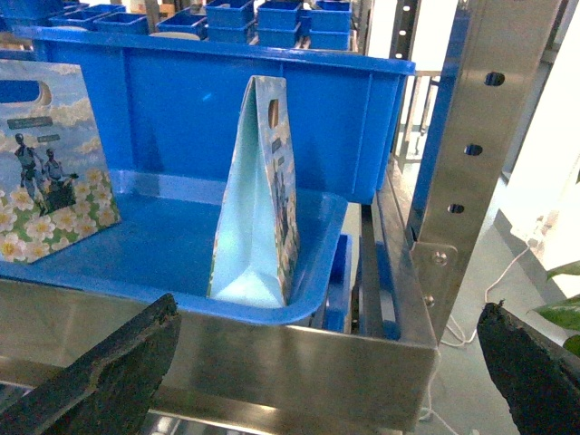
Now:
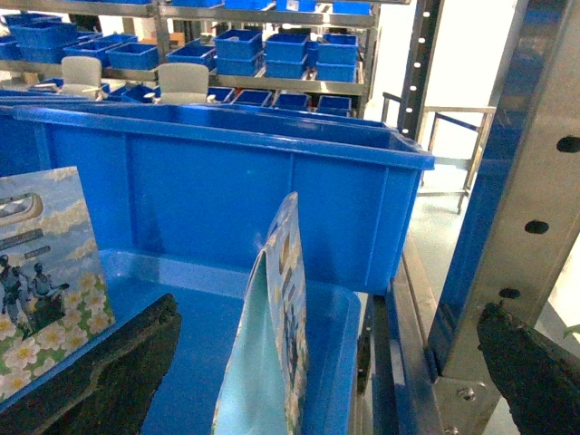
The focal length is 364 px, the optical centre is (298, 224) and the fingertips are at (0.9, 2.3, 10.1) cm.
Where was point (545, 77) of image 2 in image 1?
out of view
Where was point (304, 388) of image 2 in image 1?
[295, 258]
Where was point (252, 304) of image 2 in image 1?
[245, 137]
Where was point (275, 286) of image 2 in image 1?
[265, 129]
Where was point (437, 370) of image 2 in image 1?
[413, 239]
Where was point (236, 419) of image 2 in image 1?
[233, 254]
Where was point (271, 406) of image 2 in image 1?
[263, 241]
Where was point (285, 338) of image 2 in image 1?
[276, 195]
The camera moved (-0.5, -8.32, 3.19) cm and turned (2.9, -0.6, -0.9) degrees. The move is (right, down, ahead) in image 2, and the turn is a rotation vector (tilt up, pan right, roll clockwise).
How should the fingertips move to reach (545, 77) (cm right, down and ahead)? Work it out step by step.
Match in image 1: out of view, so can't triangulate
Estimated depth ≈ 17.8 cm
Right of the camera = (x - centre x) × depth / focal length = (545 - 298) × 17.8 / 364 = 12.1 cm
Down from the camera = (y - centre y) × depth / focal length = (77 - 224) × 17.8 / 364 = -7.2 cm
From the fingertips = (right, down, depth) - fingertips = (12.1, -7.2, 17.8) - (0.9, 2.3, 10.1) = (11.2, -9.5, 7.7) cm
Between the fingers? no
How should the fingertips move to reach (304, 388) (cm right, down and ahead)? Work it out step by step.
Match in image 1: (295, 258)
Lens distortion: small
With the camera's turn undone = (295, 258) rotated by (-2.9, 0.6, 0.9) degrees = (298, 277)
Shift in y = 277 - 388 = -111 px
Pixels from centre = 277 - 224 = 53 px
Depth = (focal length × move down - pixels from centre × move ahead) / shift = (364 × (-8.32) - 53 × 3.19) / (-111) = (-3028.48 - 169.07) / (-111) = -3197.55 / (-111) = 28.8 cm
Right of the camera = (x - centre x) × depth / focal length = (304 - 298) × 28.8 / 364 = 0.5 cm
Down from the camera = (y - centre y) × depth / focal length = (388 - 224) × 28.8 / 364 = 13.0 cm
From the fingertips = (right, down, depth) - fingertips = (0.5, 13.0, 28.8) - (0.9, 2.3, 10.1) = (-0.4, 10.7, 18.7) cm
Between the fingers? no
